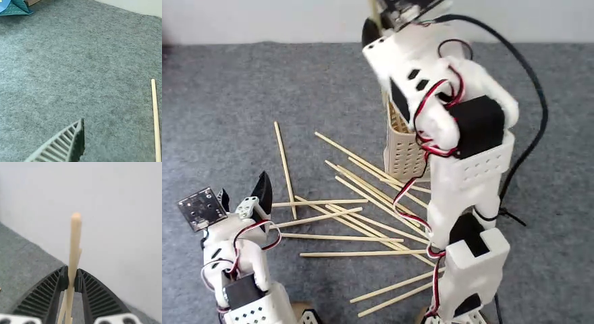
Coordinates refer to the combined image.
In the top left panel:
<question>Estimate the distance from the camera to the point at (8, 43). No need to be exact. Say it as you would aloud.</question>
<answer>three hundred thirty-six millimetres</answer>
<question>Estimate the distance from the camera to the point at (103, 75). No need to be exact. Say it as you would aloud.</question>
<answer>two hundred ninety-one millimetres</answer>
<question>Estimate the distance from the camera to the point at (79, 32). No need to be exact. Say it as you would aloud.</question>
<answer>three hundred seventy-one millimetres</answer>
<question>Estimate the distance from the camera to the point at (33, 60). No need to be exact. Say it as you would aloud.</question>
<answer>three hundred eight millimetres</answer>
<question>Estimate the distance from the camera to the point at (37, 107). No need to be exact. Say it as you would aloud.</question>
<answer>two hundred forty-seven millimetres</answer>
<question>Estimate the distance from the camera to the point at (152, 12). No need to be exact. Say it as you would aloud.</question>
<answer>four hundred twenty-three millimetres</answer>
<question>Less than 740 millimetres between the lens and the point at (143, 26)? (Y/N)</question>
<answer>Y</answer>
